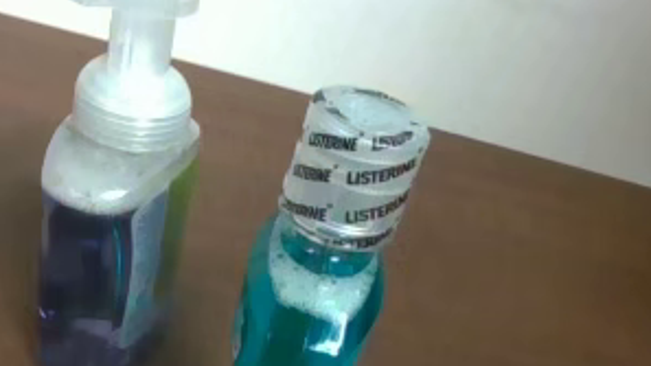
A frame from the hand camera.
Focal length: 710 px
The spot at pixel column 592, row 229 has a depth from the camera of 562 mm.
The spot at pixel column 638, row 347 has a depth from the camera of 438 mm.
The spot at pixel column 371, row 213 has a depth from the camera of 179 mm.
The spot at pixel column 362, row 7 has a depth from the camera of 589 mm.
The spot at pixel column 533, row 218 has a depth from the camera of 548 mm.
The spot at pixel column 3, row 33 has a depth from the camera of 566 mm.
